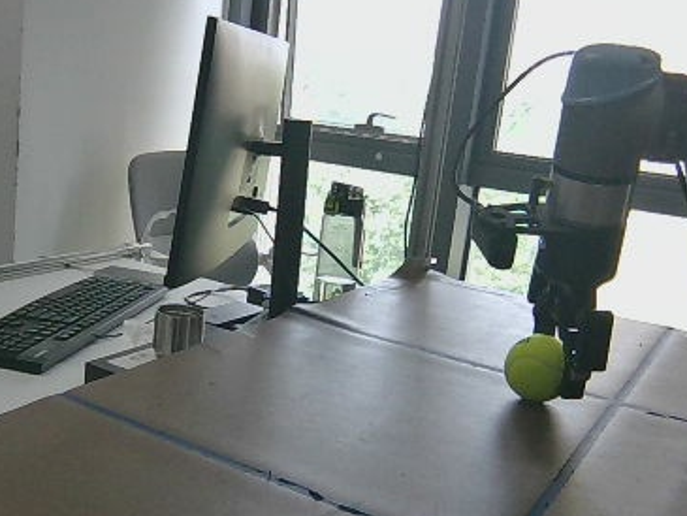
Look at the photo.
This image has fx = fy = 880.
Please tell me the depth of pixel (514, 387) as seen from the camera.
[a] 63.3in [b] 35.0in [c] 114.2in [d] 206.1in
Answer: b
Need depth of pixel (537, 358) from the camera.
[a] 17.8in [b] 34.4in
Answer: b
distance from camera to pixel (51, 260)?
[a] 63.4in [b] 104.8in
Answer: a
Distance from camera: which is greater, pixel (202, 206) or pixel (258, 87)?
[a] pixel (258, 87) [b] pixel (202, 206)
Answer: a
